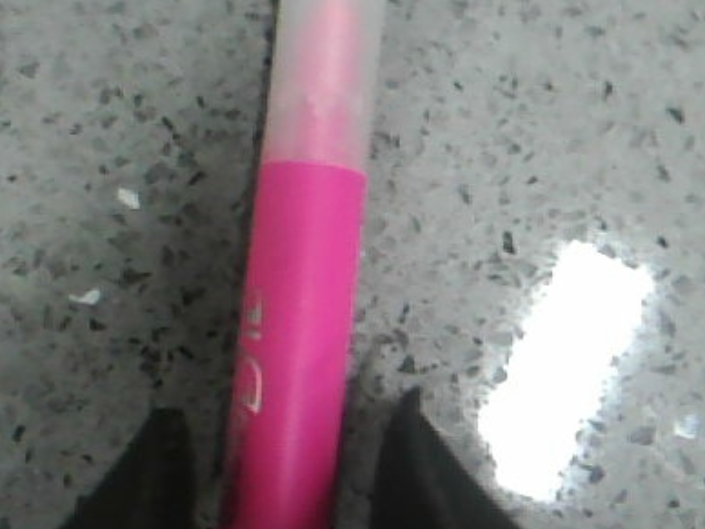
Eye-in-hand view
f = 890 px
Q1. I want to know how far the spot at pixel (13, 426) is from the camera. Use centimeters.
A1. 12.7 centimeters

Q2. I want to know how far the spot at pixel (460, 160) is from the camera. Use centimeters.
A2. 13.2 centimeters

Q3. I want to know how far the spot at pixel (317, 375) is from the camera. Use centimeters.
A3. 11.7 centimeters

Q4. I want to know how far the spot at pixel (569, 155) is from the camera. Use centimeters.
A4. 13.2 centimeters

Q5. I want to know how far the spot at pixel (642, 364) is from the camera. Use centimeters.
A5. 13.1 centimeters

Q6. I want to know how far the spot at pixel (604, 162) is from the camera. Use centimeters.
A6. 13.2 centimeters

